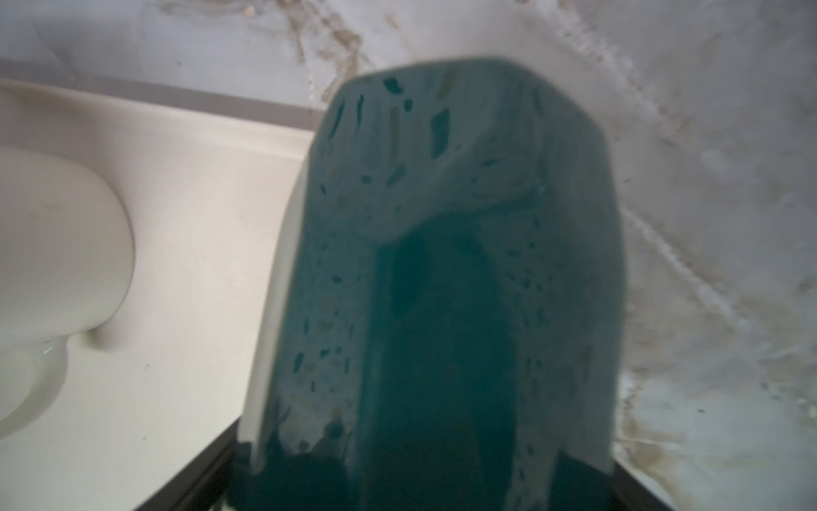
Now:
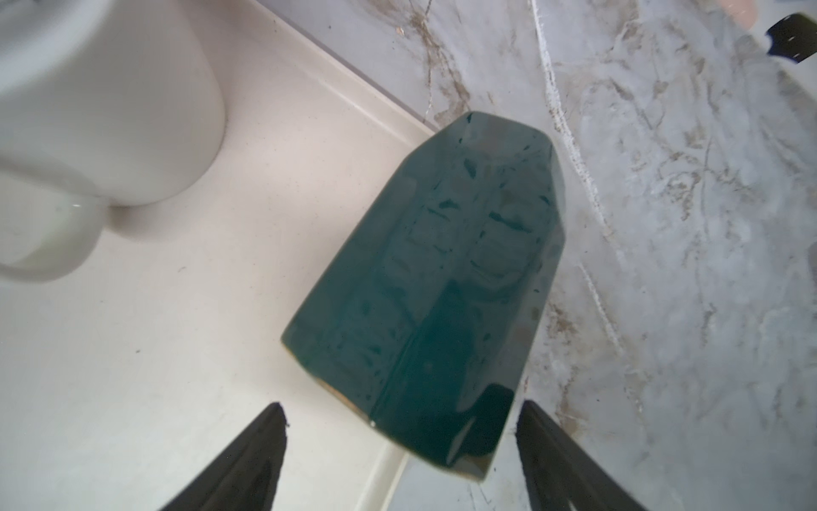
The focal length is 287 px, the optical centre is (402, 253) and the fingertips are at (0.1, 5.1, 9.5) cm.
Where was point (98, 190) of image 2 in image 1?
[42, 339]
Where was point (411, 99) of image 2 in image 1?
[287, 93]
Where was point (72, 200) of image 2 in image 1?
[40, 350]
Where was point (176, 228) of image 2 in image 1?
[132, 332]
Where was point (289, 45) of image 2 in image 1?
[140, 117]
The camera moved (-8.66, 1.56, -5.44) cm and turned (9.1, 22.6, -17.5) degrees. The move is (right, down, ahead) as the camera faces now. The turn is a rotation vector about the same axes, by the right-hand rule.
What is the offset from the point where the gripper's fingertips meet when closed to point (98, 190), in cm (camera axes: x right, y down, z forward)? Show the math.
In image 1: (42, 339)
Lens distortion: small
Without the rotation = (42, 339) rotated by (-9.1, -22.6, 17.5) degrees = (-716, 232)
Disparity in x = -716 - 98 = -814 px
Pixels from centre = -716 - 402 = -1118 px
Depth = (focal length * move right - pixels from centre * move ahead) / disparity = (287 * (-8.66) - (-1118) * (-5.44)) / (-814) = (-2485.42 - 6081.92) / (-814) = -8567.34 / (-814) = 10.5 cm
Right of the camera = (x - centre x) * depth / focal length = (98 - 402) * 10.5 / 287 = -11.1 cm
Down from the camera = (y - centre y) * depth / focal length = (190 - 253) * 10.5 / 287 = -2.3 cm
From the fingertips = (right, down, depth) - fingertips = (-11.1, -2.3, 10.5) - (0.1, 5.1, 9.5) = (-11.2, -7.4, 1.0) cm
Between the fingers? no
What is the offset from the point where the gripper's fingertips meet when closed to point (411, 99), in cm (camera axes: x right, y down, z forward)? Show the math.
In image 1: (287, 93)
Lens distortion: small
Without the rotation = (287, 93) rotated by (-9.1, -22.6, 17.5) degrees = (206, 71)
Disparity in x = 206 - 411 = -205 px
Pixels from centre = 206 - 402 = -196 px
Depth = (focal length * move right - pixels from centre * move ahead) / disparity = (287 * (-8.66) - (-196) * (-5.44)) / (-205) = (-2485.42 - 1066.24) / (-205) = -3551.66 / (-205) = 17.3 cm
Right of the camera: about 0.5 cm
Down from the camera: about -8.7 cm
From the fingertips = (right, down, depth) - fingertips = (0.5, -8.7, 17.3) - (0.1, 5.1, 9.5) = (0.4, -13.8, 7.8) cm
Between the fingers? no
